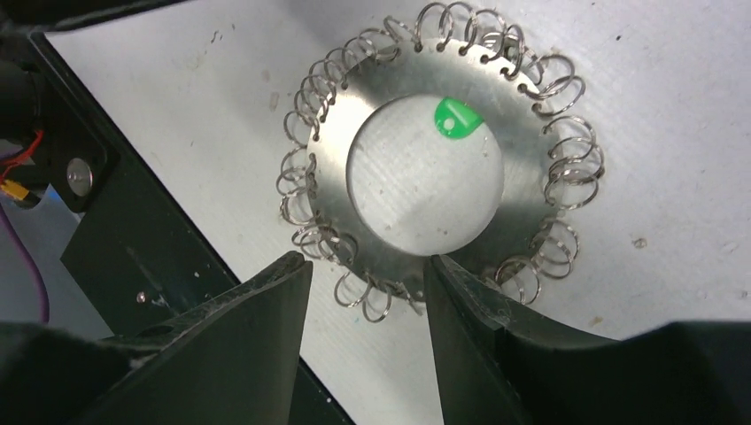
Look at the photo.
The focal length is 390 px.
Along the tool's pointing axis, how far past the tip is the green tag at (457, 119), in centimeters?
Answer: About 8.1 cm
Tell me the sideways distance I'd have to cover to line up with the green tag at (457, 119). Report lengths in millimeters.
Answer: Right by 47 mm
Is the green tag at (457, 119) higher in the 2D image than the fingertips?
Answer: Yes
